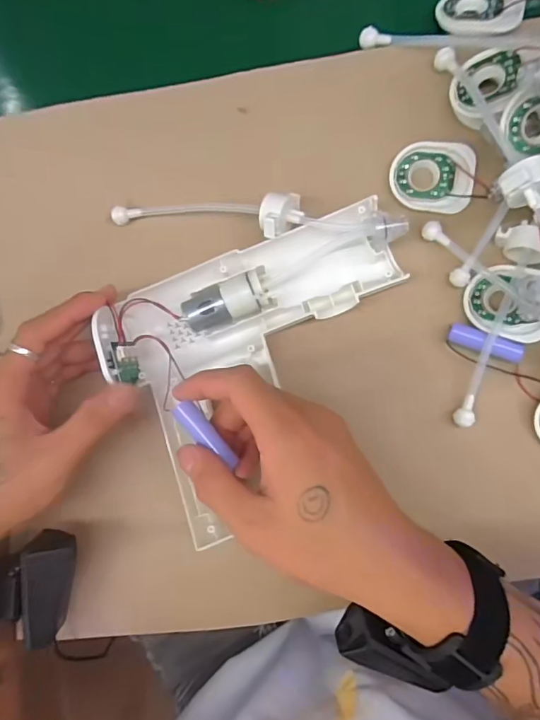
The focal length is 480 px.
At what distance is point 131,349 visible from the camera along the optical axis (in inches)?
13.63

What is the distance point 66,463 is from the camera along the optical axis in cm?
29.6

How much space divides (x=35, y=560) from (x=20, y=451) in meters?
0.08

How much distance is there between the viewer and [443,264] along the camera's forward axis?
0.34m

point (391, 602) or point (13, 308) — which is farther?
point (13, 308)

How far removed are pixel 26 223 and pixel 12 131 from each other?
62 millimetres

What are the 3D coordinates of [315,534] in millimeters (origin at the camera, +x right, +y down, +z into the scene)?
(22, 86, 238)

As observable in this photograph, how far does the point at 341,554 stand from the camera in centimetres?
23.8

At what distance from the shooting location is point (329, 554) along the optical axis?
238 mm

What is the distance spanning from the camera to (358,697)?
319 millimetres

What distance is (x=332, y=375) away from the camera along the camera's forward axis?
14.38 inches

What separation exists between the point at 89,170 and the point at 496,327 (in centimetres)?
30.9

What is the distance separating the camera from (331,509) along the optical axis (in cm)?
23.8

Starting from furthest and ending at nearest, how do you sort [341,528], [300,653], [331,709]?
[300,653] > [331,709] > [341,528]

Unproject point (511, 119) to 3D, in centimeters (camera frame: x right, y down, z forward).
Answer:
(14.7, -14.6, 29.3)

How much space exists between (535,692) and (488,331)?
0.20 meters

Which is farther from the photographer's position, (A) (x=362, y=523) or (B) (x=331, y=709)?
(B) (x=331, y=709)

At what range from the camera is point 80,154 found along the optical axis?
1.144 ft

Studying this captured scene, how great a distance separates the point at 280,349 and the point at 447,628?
0.21 metres

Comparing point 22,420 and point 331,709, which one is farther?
point 331,709

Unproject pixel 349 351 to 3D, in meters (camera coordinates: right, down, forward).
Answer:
(0.060, -0.007, 0.360)

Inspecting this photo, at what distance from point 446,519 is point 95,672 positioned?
626mm

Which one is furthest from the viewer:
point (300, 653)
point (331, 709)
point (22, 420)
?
point (300, 653)
